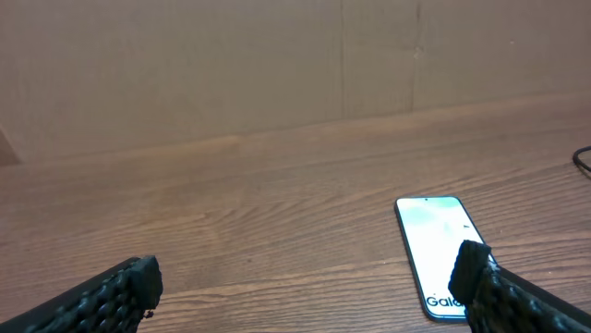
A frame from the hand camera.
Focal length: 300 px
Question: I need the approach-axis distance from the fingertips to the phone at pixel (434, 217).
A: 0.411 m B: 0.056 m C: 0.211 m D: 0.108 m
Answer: C

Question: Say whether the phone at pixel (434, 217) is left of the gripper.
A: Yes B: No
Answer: B

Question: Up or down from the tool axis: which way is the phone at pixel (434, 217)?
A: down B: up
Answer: A

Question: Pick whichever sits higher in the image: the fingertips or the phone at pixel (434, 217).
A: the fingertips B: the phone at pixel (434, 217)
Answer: B

